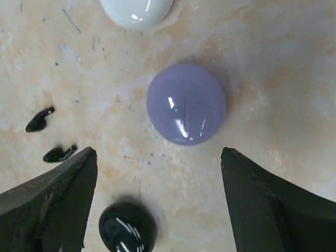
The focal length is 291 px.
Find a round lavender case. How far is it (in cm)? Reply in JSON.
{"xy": [186, 104], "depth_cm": 16.4}
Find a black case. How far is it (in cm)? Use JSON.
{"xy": [127, 230], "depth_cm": 21.6}
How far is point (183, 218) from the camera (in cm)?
21.2
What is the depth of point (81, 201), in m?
0.118
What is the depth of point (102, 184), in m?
0.244
